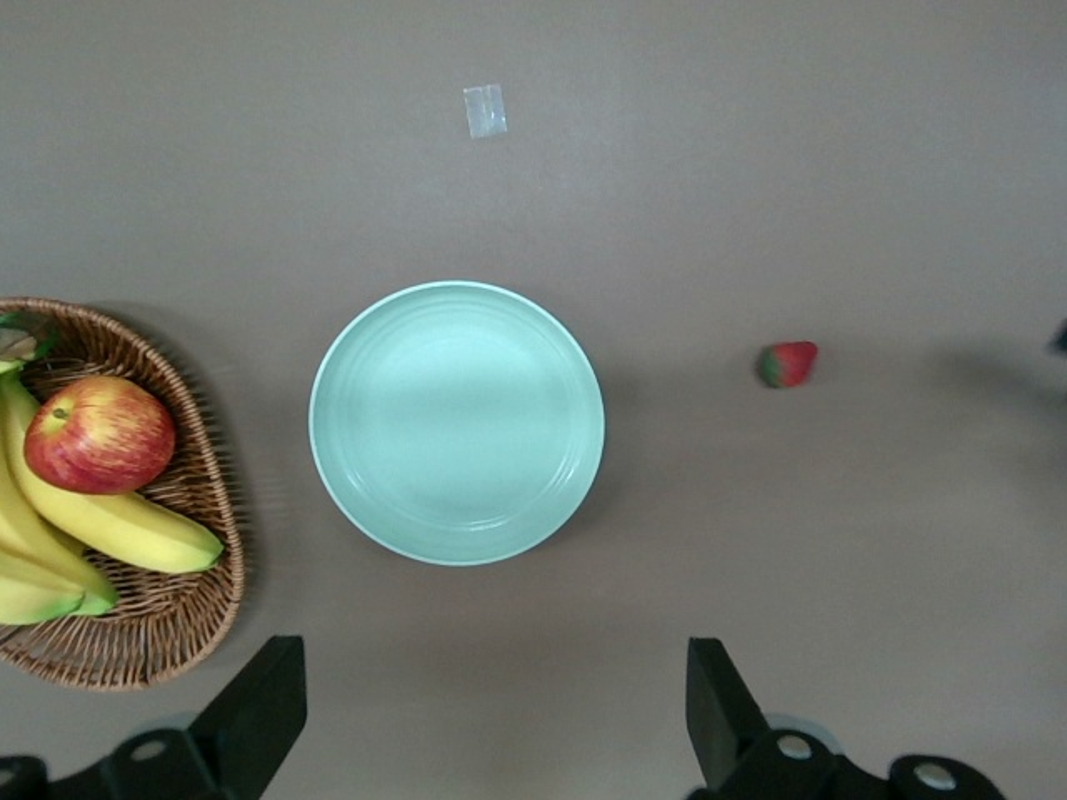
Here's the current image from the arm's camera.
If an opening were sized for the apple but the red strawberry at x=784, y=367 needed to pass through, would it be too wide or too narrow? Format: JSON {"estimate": "too wide"}
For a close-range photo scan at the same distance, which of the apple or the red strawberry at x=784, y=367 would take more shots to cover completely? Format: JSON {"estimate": "the apple"}
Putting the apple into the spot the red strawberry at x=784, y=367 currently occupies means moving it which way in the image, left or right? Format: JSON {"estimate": "right"}
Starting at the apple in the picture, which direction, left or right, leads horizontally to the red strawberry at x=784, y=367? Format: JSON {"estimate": "right"}
